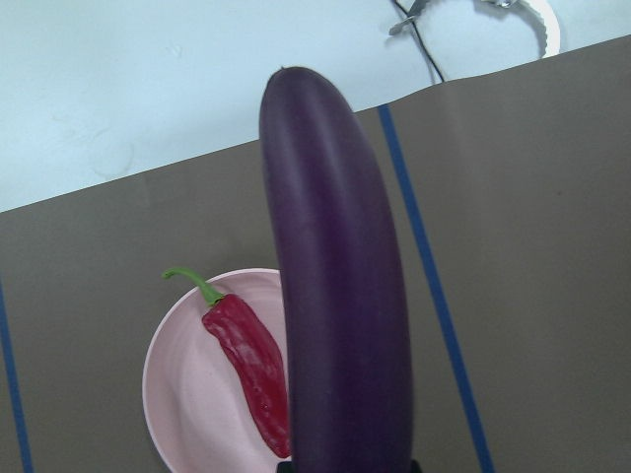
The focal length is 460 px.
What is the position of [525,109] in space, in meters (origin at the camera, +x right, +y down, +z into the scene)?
(0.182, -0.112, 0.397)

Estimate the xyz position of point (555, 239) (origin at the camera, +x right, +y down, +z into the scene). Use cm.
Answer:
(20.2, 0.1, 38.5)

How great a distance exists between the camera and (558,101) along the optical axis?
1.293 feet

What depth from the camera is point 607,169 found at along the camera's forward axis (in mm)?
384

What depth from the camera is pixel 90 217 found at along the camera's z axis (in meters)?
0.440

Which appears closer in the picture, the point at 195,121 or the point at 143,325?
the point at 143,325

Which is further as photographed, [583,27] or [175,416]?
[583,27]

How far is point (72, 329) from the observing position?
0.432 meters

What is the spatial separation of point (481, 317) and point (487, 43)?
31.3 centimetres

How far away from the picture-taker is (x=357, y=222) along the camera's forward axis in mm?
119

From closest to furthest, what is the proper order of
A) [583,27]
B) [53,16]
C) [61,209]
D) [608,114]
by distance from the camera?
[608,114] < [61,209] < [583,27] < [53,16]

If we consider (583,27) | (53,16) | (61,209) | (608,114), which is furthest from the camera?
(53,16)

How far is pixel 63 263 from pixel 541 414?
1.474 ft

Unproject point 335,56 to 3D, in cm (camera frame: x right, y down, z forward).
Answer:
(2.3, -21.1, 52.9)

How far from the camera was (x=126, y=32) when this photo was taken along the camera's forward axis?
56.5 centimetres

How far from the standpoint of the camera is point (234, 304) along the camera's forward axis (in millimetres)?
399

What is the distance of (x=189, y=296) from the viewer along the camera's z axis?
0.399m

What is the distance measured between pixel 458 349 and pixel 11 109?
598 millimetres

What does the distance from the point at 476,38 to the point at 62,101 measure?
50.1 centimetres

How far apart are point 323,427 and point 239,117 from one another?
46.6 cm

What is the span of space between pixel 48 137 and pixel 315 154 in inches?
22.15

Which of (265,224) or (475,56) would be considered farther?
(475,56)

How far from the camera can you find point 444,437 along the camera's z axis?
383mm
